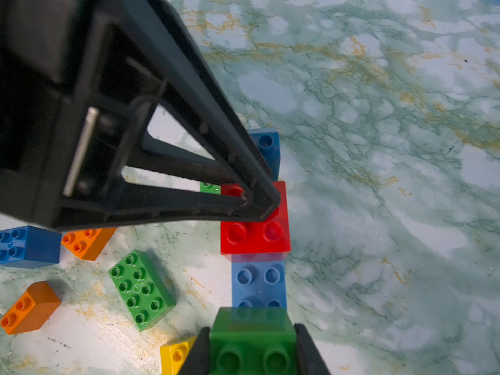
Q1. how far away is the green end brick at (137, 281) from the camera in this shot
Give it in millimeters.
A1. 217 mm

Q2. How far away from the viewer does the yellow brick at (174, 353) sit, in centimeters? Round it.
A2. 19 cm

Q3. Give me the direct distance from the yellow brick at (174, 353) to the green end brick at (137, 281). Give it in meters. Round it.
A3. 0.07 m

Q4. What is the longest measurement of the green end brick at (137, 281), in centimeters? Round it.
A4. 6 cm

